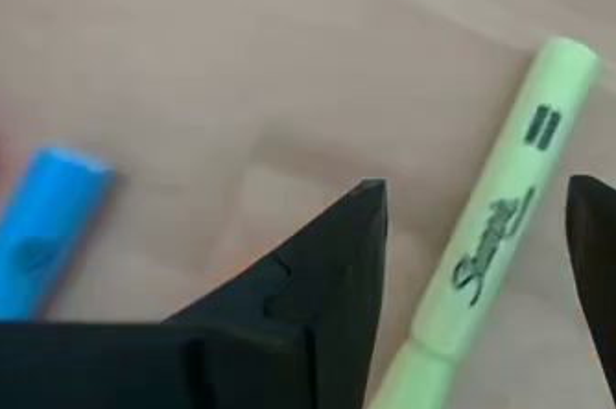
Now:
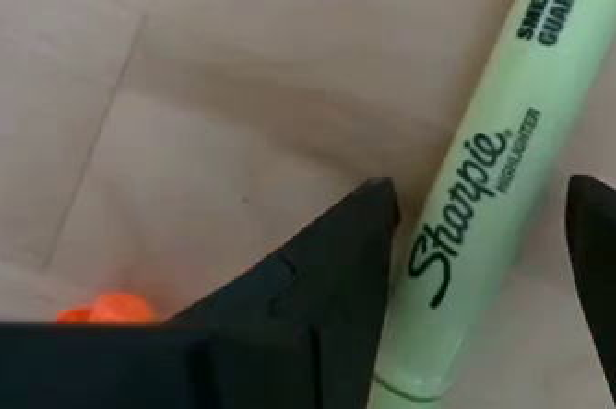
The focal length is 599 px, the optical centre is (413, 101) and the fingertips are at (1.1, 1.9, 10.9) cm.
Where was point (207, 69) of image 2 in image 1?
[308, 151]
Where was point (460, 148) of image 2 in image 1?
[481, 207]
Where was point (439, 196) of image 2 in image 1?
[468, 236]
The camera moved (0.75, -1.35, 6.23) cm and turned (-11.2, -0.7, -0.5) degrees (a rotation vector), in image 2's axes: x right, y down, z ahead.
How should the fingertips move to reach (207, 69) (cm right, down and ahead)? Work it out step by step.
Match in image 1: (308, 151)
Lens distortion: small
With the camera's turn undone = (308, 151) rotated by (11.2, 0.7, 0.5) degrees = (315, 33)
Disparity in x = 315 - 207 = 108 px
Pixels from centre = 315 - 413 = -98 px
Depth = (focal length * move right - pixels from centre * move ahead) / disparity = (599 * 0.75 - (-98) * 6.23) / 108 = (449.25 - (-610.54)) / 108 = 1059.79 / 108 = 9.8 cm
Right of the camera = (x - centre x) * depth / focal length = (207 - 413) * 9.8 / 599 = -3.4 cm
Down from the camera = (y - centre y) * depth / focal length = (69 - 101) * 9.8 / 599 = -0.5 cm
Offset = (right, down, depth) - fingertips = (-3.4, -0.5, 9.8) - (1.1, 1.9, 10.9) = (-4.5, -2.4, -1.1) cm
Would closing now pinch that exact spot? no
